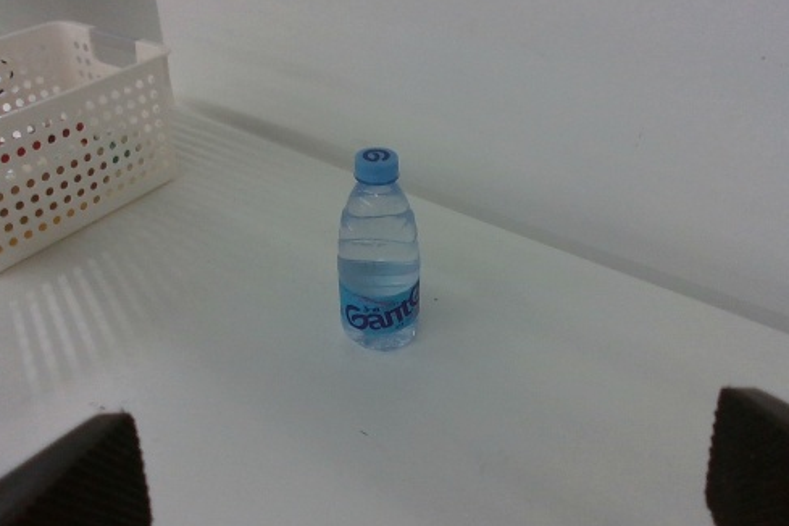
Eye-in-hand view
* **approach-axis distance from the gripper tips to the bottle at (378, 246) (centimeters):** 42.0
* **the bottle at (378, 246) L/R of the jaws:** left
